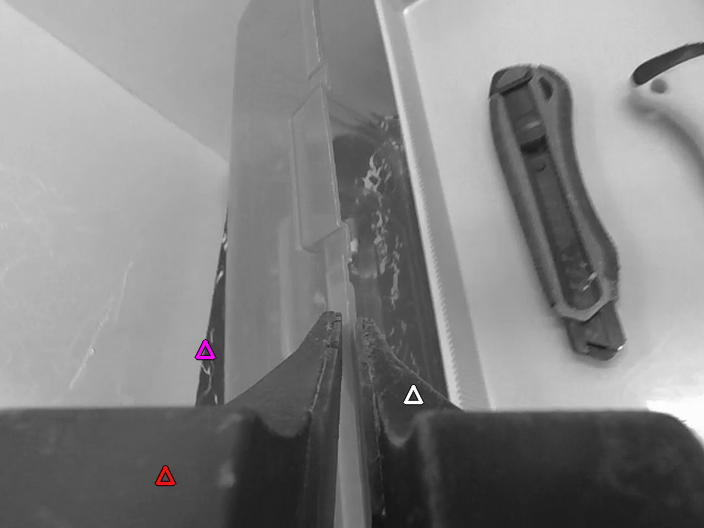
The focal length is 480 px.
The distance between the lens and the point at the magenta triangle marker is 0.641 meters.
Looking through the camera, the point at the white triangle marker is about 0.084 meters away.
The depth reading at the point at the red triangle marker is 0.031 meters.
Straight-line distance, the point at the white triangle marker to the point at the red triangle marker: 0.059 meters.
